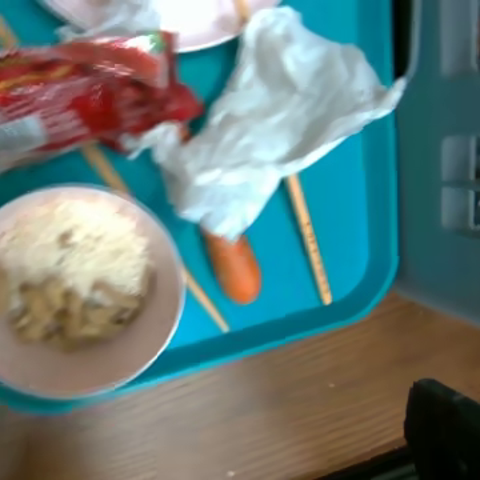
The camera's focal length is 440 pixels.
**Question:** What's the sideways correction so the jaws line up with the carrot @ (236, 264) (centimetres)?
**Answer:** 2.3 centimetres to the right

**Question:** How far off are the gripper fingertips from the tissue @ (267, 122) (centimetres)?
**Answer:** Roughly 15.5 centimetres

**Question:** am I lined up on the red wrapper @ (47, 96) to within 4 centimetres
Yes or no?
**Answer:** No

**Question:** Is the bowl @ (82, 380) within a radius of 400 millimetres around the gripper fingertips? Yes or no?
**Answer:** Yes

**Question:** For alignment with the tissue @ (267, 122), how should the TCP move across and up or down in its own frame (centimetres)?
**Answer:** 3.3 centimetres to the right, then 3.1 centimetres up

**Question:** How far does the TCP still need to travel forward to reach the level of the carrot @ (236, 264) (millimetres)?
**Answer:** Roughly 169 millimetres

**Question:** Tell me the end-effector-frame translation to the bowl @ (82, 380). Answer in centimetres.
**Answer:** 6.8 centimetres to the left, then 10.9 centimetres down, then 11.7 centimetres forward

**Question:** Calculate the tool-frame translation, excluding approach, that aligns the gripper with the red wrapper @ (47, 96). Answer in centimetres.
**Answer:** 8.1 centimetres to the left, then 4.0 centimetres up

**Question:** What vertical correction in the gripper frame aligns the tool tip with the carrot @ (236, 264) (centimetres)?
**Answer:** 6.2 centimetres down

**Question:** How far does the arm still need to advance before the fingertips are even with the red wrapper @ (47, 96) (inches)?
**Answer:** Roughly 6.6 inches

